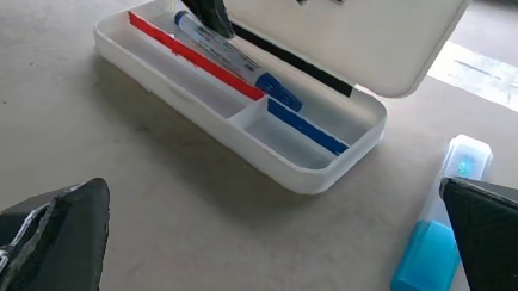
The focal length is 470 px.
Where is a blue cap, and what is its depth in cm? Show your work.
Location: (267, 84)
Edge pixels: (259, 78), (301, 104)
Size in pixels = sqrt((301 - 259)**2 + (104 - 78)**2) = 49 px
Actual size ~ 3.2 cm
Distance from the camera = focal length * actual size / size in pixels = 470 * 3.2 / 49 = 30.7 cm
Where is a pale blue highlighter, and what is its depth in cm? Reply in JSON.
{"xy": [424, 276], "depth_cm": 20.7}
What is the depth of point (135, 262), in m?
0.211
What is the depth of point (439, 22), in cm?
28.0
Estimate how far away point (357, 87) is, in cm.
30.7
